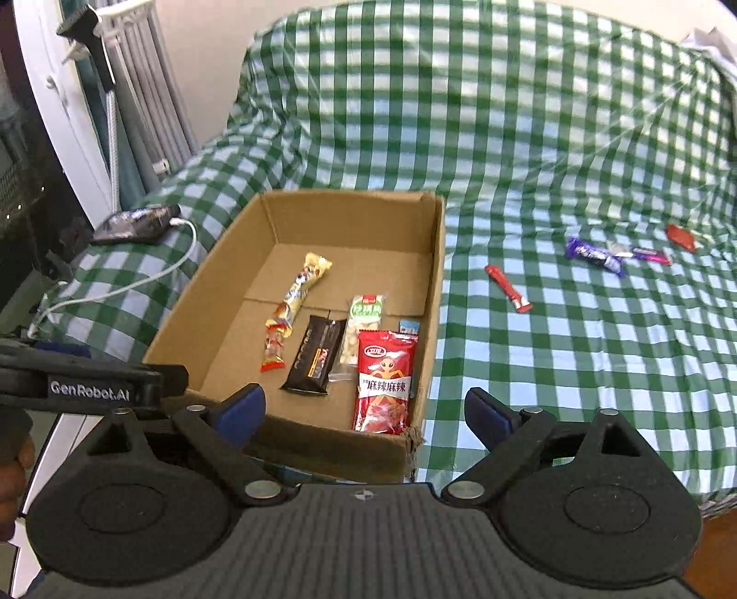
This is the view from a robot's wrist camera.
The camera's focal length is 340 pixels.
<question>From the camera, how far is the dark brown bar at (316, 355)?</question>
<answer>Approximately 38.6 centimetres</answer>
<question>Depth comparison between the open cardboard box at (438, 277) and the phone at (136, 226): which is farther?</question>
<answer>The phone</answer>
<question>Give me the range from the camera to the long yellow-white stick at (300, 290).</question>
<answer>Approximately 44.1 centimetres</answer>
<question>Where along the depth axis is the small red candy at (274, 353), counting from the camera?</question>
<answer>Approximately 40.1 centimetres</answer>
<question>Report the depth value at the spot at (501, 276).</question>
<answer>Approximately 49.1 centimetres</answer>
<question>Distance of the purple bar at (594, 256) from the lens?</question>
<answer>Approximately 47.3 centimetres</answer>
